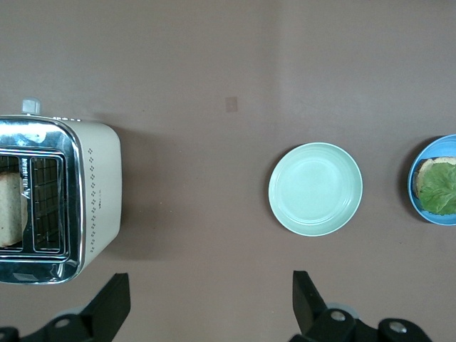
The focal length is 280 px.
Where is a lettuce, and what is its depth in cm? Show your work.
Pixel: (437, 192)
Edge pixels: (437, 163), (437, 214)
Size in pixels = 214 - 163 = 51 px
Real size ≈ 10.7 cm
Distance from the camera = focal length * real size / size in pixels = 280 * 10.7 / 51 = 58.7 cm
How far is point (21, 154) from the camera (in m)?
0.374
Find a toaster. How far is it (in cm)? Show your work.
Pixel: (60, 167)
Edge pixels: (60, 117), (60, 282)
Size in pixels = 282 - 117 = 165 px
Real size ≈ 24.2 cm
Distance from the camera = focal length * real size / size in pixels = 280 * 24.2 / 165 = 41.1 cm
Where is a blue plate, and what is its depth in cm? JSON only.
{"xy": [444, 146], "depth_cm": 58.6}
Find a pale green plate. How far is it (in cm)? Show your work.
Pixel: (315, 184)
Edge pixels: (268, 189), (362, 189)
Size in pixels = 362 - 268 = 94 px
Real size ≈ 19.8 cm
Distance from the camera = focal length * real size / size in pixels = 280 * 19.8 / 94 = 59.0 cm
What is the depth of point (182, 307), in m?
0.620
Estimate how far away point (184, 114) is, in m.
0.559
